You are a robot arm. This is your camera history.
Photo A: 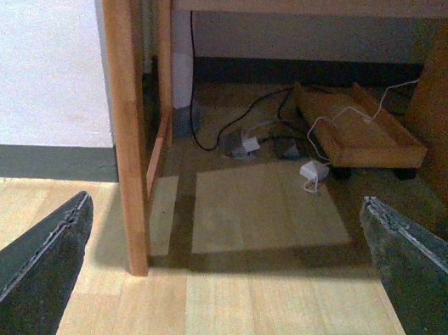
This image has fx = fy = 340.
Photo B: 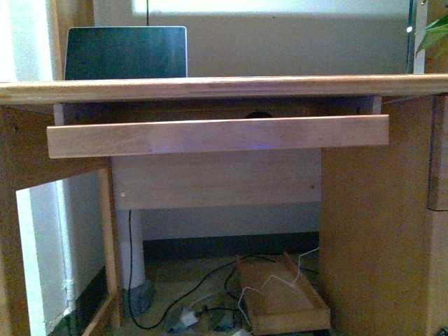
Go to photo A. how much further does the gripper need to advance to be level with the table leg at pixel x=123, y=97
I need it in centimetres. 35.1 centimeters.
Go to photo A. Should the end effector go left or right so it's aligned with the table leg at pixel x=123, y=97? Left.
